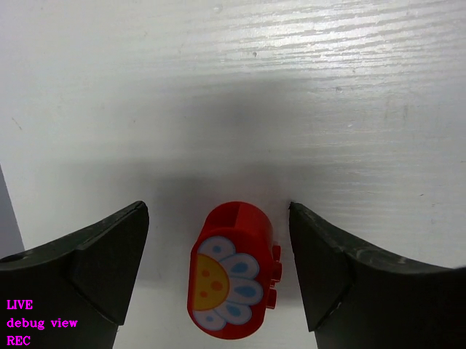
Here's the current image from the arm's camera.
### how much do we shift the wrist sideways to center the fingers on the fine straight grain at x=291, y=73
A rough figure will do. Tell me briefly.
0.03 m right or so.

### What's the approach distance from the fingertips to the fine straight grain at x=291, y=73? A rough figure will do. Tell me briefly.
0.04 m forward.

